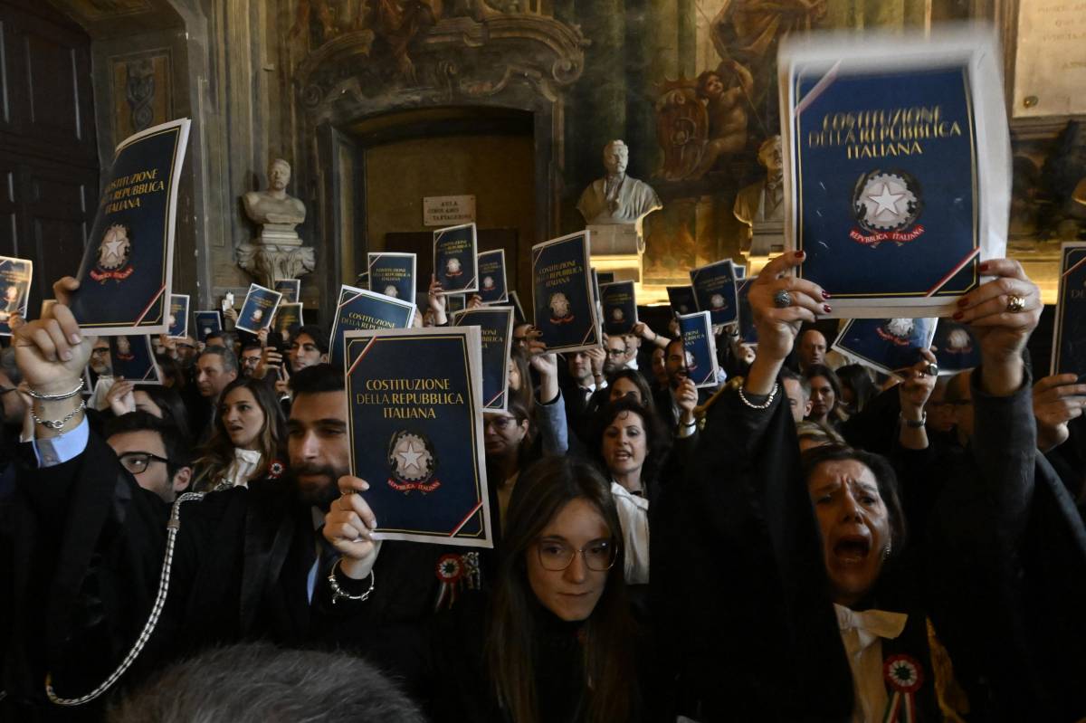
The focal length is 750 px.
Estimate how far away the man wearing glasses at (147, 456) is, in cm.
243.2
